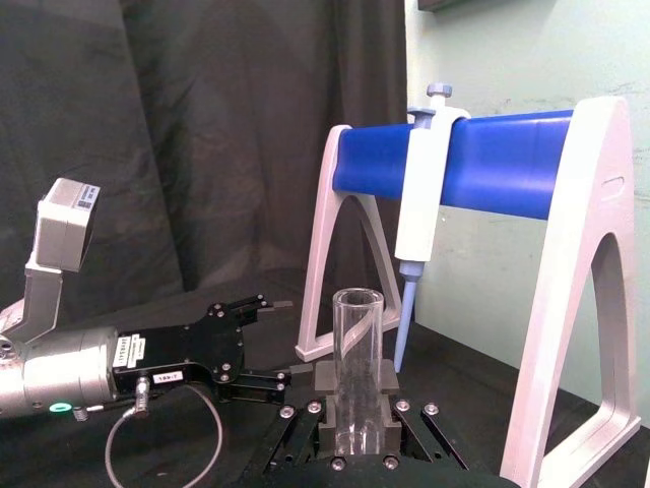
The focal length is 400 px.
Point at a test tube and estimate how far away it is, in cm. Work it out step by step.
Location: (358, 319)
Endpoints: (335, 371), (379, 371)
Apparent size = 379 - 335 = 44 px
True size ~ 1.5 cm
Depth = focal length * true size / apparent size = 400 * 1.5 / 44 = 13.6 cm
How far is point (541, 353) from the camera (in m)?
0.246
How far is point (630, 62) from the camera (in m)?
0.525
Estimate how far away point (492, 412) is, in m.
0.390
